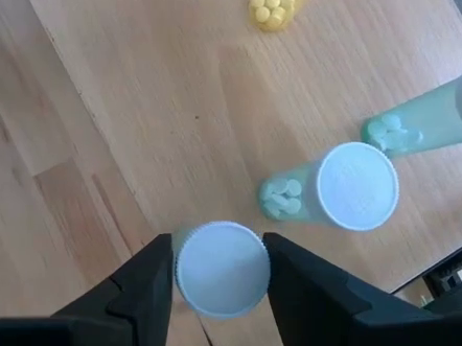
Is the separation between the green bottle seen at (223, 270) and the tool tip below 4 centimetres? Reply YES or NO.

YES

